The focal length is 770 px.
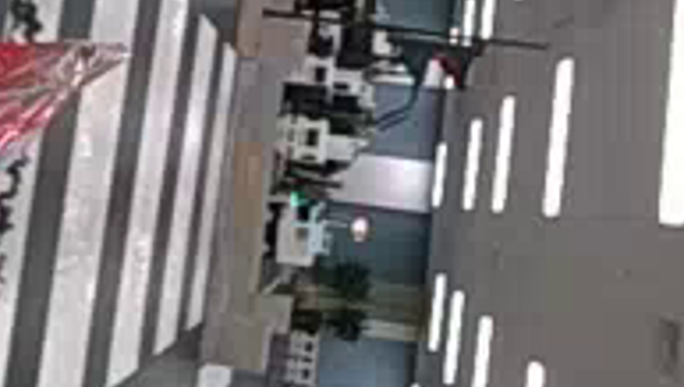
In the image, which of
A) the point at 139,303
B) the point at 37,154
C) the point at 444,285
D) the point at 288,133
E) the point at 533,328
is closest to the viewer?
the point at 37,154

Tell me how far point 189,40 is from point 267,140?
9.448 ft

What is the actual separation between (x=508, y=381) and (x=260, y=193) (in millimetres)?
2728

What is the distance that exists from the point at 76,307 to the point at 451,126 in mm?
10313

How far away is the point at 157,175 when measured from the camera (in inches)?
170.19

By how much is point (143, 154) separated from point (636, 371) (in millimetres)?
2786

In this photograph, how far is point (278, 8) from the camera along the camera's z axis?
6526mm

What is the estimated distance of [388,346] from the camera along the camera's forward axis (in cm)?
1374.7

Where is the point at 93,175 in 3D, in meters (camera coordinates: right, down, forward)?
(-1.095, -0.073, 3.292)

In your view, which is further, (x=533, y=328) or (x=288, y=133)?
(x=288, y=133)

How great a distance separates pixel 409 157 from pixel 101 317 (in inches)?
411.26

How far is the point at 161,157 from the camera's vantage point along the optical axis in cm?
438.2

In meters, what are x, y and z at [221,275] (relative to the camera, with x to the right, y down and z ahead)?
(-1.060, 0.705, 6.713)

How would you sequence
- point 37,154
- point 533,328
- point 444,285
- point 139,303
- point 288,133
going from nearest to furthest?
point 37,154 → point 139,303 → point 533,328 → point 288,133 → point 444,285

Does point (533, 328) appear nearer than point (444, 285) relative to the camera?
Yes

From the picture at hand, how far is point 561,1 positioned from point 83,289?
4960 mm

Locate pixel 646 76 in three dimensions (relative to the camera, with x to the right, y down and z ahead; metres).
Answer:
(1.705, -0.679, 4.627)

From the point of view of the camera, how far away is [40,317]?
292.6cm

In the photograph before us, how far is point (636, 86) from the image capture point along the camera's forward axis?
4.782 meters

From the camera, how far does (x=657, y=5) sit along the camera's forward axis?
458.0 cm

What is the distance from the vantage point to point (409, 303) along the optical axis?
540.24 inches

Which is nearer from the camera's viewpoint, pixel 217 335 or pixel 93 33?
pixel 93 33

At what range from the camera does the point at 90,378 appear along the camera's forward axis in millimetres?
3636
